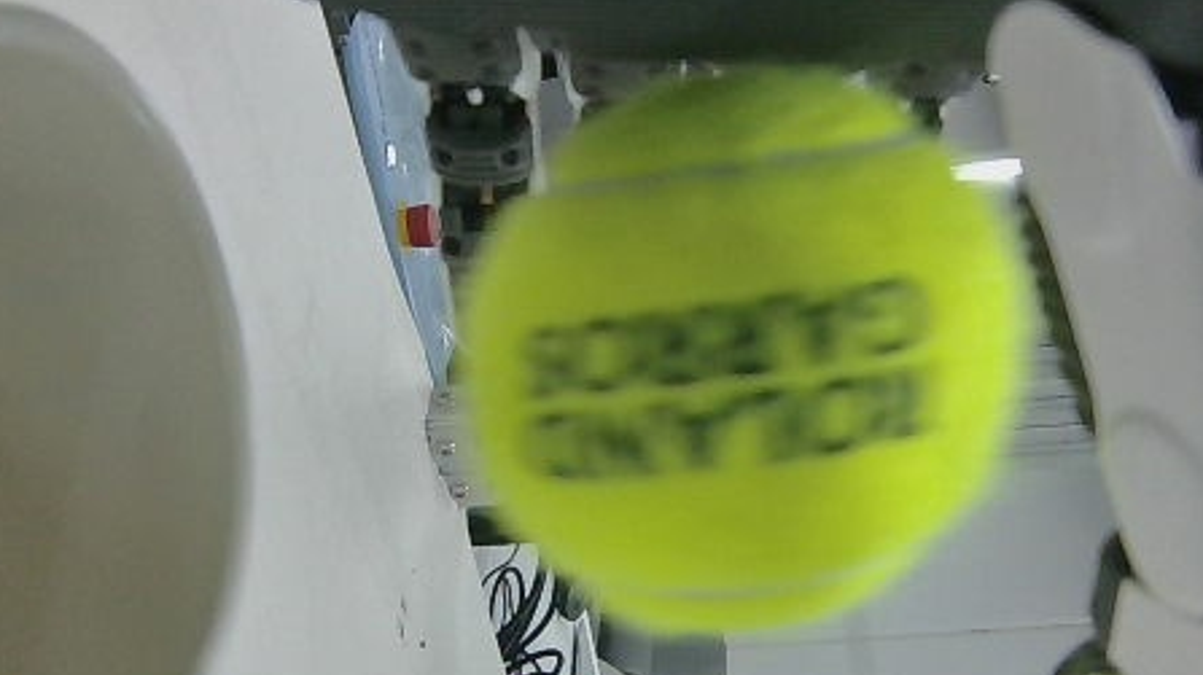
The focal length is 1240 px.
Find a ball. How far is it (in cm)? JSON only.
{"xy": [746, 345], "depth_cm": 10.0}
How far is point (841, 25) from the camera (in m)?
0.097
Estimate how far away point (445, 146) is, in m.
0.159
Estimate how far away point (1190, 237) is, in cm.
7.9
